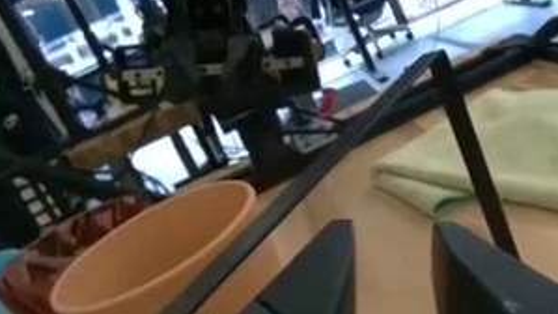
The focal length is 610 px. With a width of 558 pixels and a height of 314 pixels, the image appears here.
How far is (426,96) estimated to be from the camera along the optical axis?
0.78 meters

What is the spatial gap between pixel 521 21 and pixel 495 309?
4571 millimetres

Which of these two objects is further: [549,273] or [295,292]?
[549,273]

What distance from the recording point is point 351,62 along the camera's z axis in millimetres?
5013

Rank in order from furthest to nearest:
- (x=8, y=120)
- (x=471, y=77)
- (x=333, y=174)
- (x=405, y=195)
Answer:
(x=8, y=120) > (x=471, y=77) > (x=333, y=174) > (x=405, y=195)

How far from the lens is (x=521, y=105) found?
1.940 feet

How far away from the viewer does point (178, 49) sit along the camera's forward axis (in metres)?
0.58

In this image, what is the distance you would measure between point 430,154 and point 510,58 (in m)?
0.27

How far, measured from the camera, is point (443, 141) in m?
0.61

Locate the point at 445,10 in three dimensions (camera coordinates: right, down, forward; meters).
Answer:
(1.375, -1.212, 4.873)

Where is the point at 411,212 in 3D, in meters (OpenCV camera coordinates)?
(0.119, 0.049, 0.537)

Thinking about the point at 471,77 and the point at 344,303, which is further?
the point at 471,77

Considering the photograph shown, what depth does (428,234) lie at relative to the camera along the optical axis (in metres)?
0.49

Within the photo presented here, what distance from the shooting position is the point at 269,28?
0.60 metres

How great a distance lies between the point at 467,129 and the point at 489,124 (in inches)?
12.74

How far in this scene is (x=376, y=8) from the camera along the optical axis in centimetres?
486.4

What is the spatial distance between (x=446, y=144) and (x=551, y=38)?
279 mm

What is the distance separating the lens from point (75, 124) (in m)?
2.19

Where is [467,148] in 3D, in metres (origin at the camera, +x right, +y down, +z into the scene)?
(0.093, -0.004, 0.291)

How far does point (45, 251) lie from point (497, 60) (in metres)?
0.62

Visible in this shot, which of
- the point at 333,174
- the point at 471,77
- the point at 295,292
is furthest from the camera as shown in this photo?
the point at 471,77

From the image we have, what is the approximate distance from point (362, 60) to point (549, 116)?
4470mm

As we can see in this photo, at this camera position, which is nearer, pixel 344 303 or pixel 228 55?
pixel 344 303
